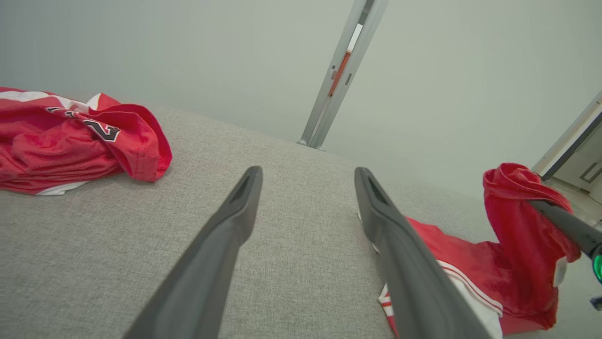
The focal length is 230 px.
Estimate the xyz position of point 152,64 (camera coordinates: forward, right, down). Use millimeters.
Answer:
(649, -430, -282)

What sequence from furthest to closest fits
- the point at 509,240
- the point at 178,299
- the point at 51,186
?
the point at 509,240
the point at 51,186
the point at 178,299

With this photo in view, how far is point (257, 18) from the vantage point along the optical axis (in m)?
0.615

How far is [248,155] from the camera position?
1.181 feet

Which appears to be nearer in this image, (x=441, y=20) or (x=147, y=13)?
(x=147, y=13)

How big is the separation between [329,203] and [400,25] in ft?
1.985

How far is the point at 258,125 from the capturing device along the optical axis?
2.544 feet

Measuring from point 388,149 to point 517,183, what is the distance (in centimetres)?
60.3

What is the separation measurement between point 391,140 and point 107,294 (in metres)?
0.844

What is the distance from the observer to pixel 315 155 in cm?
45.3

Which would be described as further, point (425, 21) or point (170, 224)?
point (425, 21)

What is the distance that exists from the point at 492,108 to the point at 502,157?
24.9cm

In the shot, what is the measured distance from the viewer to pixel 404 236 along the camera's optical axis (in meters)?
0.072

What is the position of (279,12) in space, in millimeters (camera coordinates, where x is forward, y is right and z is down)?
(611, -59, -406)

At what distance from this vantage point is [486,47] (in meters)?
0.690

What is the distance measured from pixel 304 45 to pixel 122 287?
0.674 m

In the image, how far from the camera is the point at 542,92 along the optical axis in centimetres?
78.2

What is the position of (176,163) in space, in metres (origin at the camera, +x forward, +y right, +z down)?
(0.287, -0.157, 0.002)

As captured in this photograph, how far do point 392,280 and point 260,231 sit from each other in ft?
0.637

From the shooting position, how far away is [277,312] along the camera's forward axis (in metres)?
0.188

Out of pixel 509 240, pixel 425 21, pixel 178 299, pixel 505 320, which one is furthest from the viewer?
pixel 425 21

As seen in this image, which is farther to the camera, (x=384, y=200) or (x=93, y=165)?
(x=93, y=165)

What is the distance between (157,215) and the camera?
21.9 centimetres
